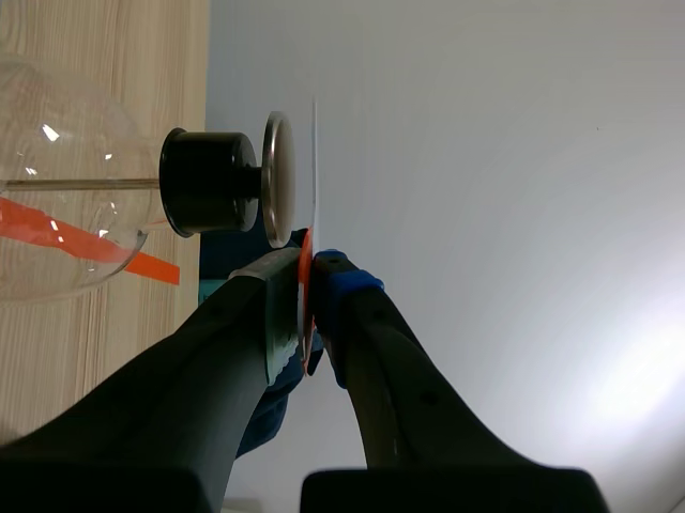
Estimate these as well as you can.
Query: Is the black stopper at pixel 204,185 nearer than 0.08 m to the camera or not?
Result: no
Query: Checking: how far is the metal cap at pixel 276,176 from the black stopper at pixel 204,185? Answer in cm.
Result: 2.4 cm
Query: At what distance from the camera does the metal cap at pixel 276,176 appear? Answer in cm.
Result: 14.2 cm
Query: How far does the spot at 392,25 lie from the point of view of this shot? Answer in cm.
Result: 86.4 cm
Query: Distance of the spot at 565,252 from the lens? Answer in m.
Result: 1.144 m
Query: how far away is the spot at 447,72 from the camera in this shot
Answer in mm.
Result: 915 mm
